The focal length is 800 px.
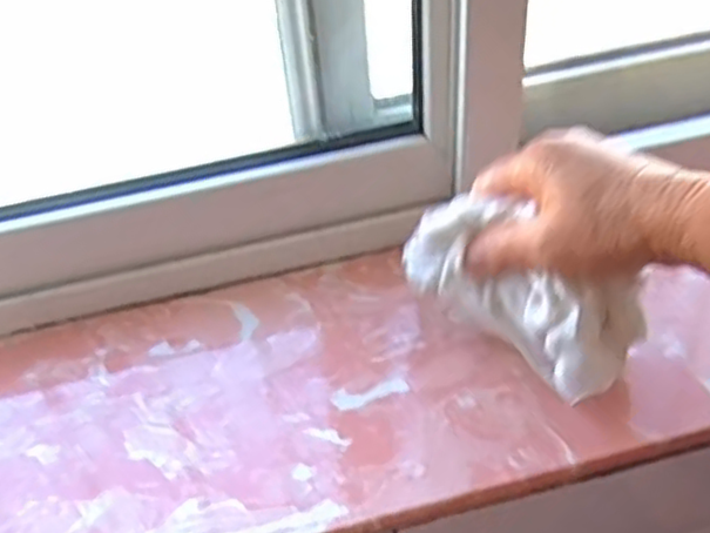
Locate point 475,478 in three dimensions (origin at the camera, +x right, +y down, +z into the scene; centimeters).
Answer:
(6.2, 10.8, 41.0)

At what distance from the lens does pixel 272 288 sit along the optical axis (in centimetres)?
53.0

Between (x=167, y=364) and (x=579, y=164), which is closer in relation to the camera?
(x=579, y=164)

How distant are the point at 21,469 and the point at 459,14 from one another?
34.7cm

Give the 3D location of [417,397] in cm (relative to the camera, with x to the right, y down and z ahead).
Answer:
(3.5, 7.4, 45.2)

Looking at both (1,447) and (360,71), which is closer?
(1,447)

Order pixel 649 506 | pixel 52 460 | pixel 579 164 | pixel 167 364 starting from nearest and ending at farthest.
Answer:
pixel 579 164
pixel 52 460
pixel 167 364
pixel 649 506

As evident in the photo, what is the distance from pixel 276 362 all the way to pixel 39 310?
0.162 metres

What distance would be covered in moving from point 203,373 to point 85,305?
102 mm

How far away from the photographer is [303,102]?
0.521 m

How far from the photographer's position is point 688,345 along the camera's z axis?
481 mm

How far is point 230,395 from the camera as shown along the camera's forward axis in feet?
1.520

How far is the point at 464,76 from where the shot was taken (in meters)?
0.476

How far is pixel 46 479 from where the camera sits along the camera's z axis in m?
0.426

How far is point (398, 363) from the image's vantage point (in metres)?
0.471

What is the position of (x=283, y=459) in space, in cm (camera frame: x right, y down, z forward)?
(-3.8, 10.3, 42.7)

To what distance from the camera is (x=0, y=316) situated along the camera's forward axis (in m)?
0.509

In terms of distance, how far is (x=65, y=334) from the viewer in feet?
1.666

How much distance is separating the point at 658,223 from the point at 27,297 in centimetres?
37.9

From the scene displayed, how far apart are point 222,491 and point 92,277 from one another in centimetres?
18.6

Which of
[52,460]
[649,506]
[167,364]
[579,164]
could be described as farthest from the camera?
[649,506]

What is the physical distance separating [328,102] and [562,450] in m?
0.259

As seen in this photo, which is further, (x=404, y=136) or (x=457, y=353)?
(x=404, y=136)
